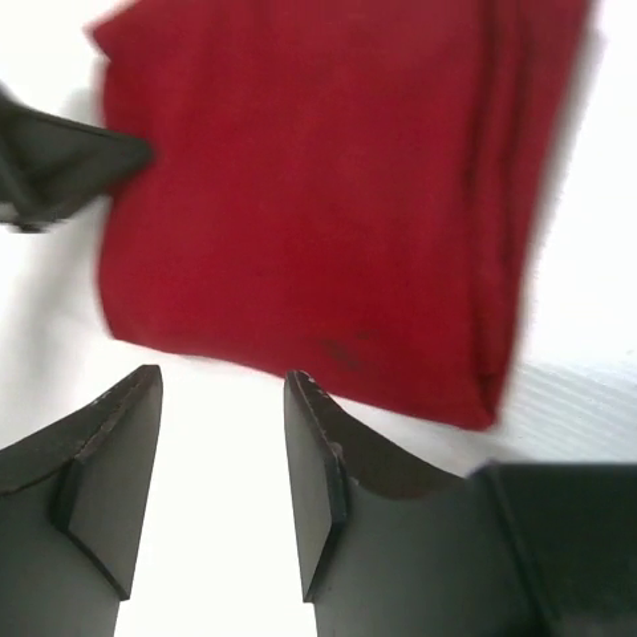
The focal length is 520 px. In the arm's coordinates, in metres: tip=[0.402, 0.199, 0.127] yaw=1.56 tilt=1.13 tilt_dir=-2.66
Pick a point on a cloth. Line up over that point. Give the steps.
Cloth: at (325, 224)
Spot straight below the gripper: (391, 373)
Error right in the image ≈ -0.030 m
Error up in the image ≈ 0.067 m
Image right, in the arm's axes = (cos(yaw), sin(yaw)) = (cos(1.56), sin(1.56)) = (0.011, 1.000)
Image up, in the arm's axes = (-sin(yaw), cos(yaw)) = (-1.000, 0.011)
Move = error right · image right + error up · image up = -0.030 · (0.011, 1.000) + 0.067 · (-1.000, 0.011) = (-0.067, -0.029) m
Target = tip + move = (0.402, 0.199) + (-0.067, -0.029) = (0.335, 0.170) m
Length of the move = √((-0.067)² + (-0.029)²) = 0.073 m
Lined up already (within 0.02 m)? 0.073 ≥ 0.02, so no
